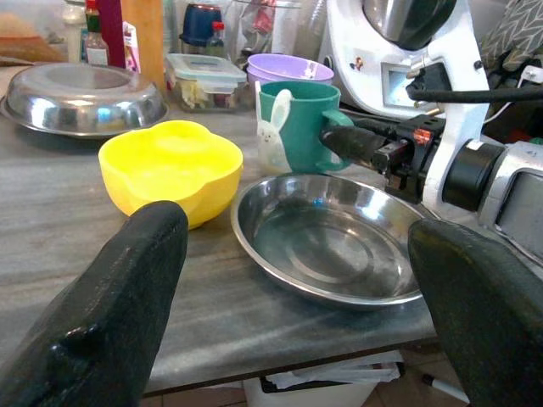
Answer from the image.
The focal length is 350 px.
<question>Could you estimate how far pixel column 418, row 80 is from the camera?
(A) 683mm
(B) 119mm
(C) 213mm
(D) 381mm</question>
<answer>C</answer>
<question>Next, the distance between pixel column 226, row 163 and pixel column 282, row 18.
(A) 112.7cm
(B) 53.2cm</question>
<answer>B</answer>
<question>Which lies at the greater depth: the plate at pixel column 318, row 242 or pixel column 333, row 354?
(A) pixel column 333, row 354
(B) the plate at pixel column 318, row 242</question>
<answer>B</answer>
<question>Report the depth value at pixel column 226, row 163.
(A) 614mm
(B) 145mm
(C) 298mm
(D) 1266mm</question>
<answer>C</answer>
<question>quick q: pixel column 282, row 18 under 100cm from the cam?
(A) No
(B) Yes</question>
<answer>B</answer>
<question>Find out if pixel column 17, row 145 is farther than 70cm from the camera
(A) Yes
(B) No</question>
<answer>B</answer>
